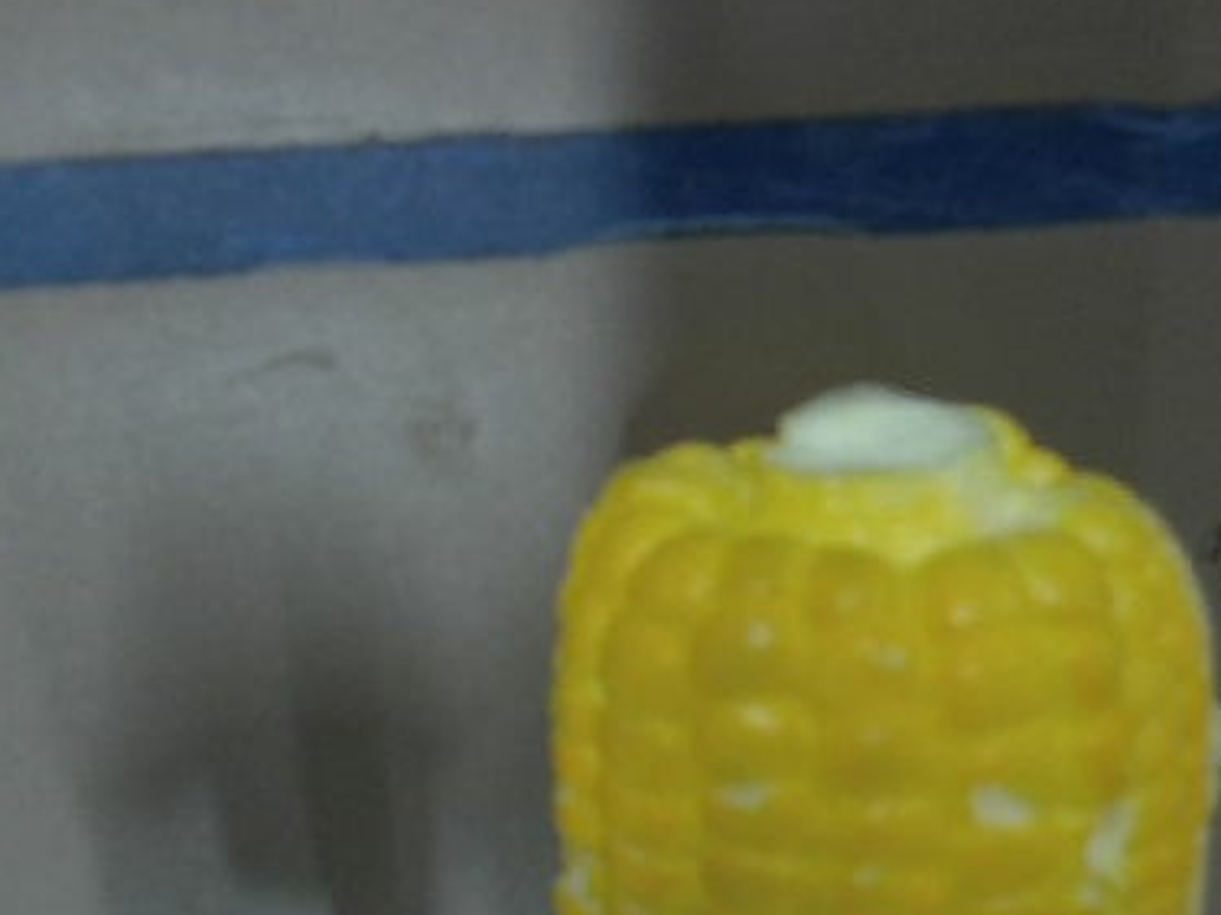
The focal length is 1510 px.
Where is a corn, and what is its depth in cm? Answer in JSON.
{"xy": [887, 717], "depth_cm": 9.7}
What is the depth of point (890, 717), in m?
0.097
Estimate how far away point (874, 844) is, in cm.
9.9
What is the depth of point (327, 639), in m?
0.138
